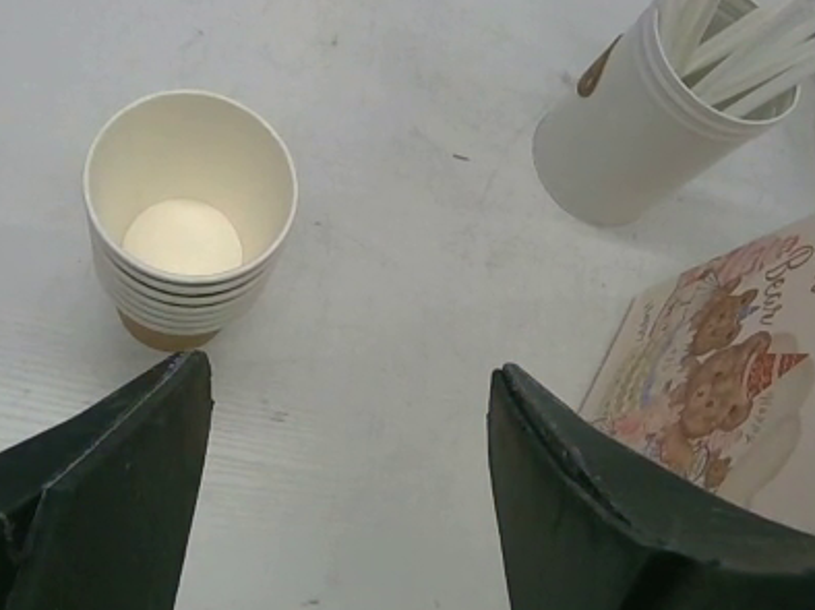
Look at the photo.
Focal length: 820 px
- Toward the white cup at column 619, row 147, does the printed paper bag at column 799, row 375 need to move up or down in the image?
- Up.
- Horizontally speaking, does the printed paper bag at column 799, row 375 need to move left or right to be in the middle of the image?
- Left.
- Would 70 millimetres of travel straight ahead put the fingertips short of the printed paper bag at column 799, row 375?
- Yes.
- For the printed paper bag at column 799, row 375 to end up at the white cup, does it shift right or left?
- Left.
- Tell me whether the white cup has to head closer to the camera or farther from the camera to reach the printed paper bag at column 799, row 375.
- Closer.
